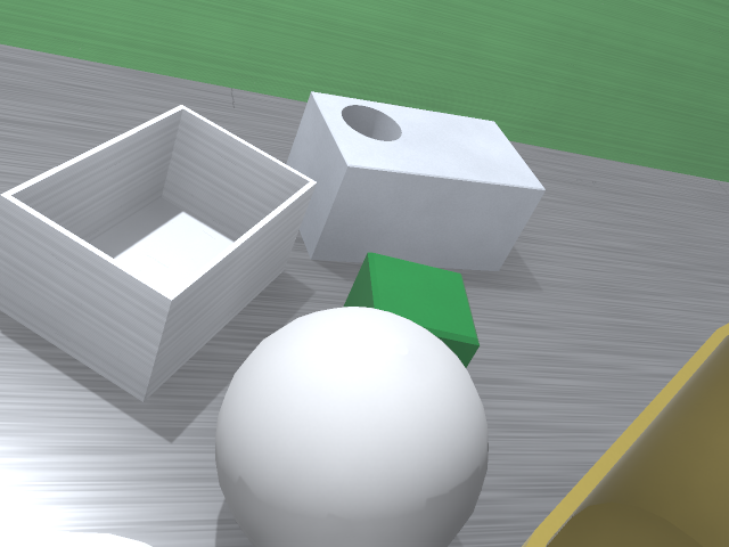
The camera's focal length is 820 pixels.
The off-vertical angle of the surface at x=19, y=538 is 48 deg.
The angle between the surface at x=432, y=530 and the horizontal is 77 deg.
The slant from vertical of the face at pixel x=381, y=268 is 88 deg.
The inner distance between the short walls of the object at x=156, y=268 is 3.1 inches.
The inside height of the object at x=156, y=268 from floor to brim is 1.5 inches.
